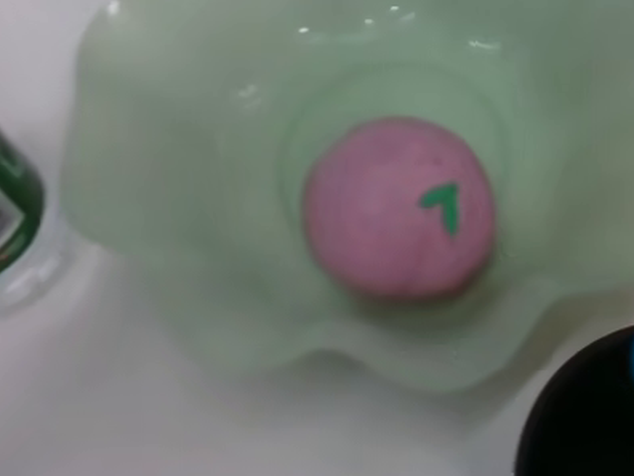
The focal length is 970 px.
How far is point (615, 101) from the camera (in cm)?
36.2
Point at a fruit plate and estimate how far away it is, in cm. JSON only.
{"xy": [178, 61], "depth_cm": 37.3}
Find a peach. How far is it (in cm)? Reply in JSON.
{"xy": [399, 207], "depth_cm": 31.0}
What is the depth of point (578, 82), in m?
0.377
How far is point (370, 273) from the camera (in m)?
0.313
